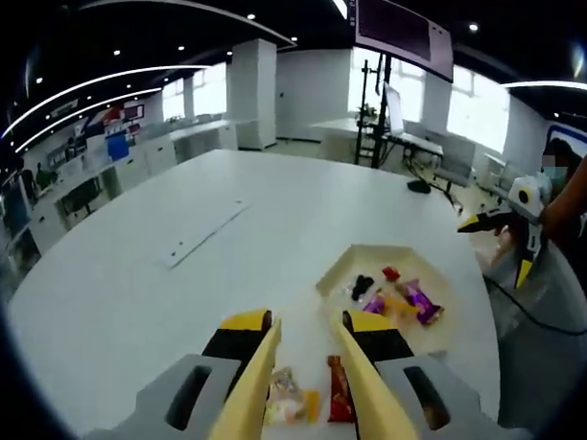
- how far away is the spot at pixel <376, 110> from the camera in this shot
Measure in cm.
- 280.7 centimeters
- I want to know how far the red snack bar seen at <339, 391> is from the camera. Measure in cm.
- 14.9 centimeters
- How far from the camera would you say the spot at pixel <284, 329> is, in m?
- 0.235 meters
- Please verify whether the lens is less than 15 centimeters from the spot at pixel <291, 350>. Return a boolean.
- false
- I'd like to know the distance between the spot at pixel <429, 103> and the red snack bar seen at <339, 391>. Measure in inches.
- 192.9 inches
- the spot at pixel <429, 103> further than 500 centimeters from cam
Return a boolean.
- false
